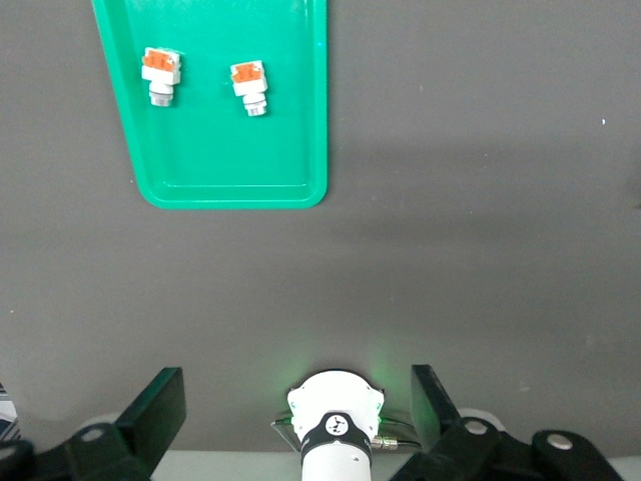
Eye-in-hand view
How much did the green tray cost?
The photo can't tell me what the tray cost.
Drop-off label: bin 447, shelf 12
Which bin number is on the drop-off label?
Bin 447
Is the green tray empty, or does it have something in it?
It has items in it
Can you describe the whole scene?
A green tray holding two small white and orange parts sits on a plain grey surface. Along the bottom edge there are black gripper fingers on both sides and a rounded white device with a black band between them.
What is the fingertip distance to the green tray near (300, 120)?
around 42.4cm
